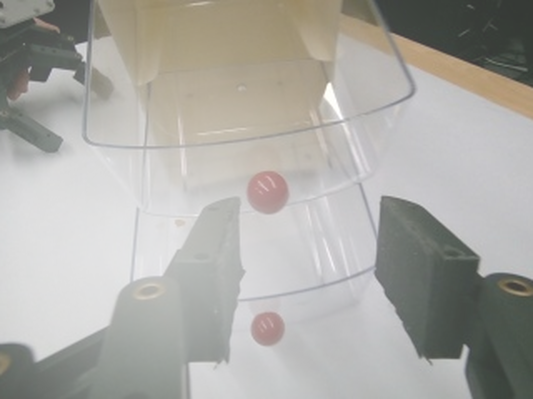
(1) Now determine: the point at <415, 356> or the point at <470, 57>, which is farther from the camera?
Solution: The point at <470, 57>
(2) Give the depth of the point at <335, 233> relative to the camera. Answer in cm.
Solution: 26.2 cm
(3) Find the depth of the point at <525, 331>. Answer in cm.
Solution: 5.5 cm
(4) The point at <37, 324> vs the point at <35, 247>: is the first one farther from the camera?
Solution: No
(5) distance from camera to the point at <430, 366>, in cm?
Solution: 19.4 cm
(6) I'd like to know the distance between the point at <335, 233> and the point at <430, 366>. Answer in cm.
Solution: 10.3 cm
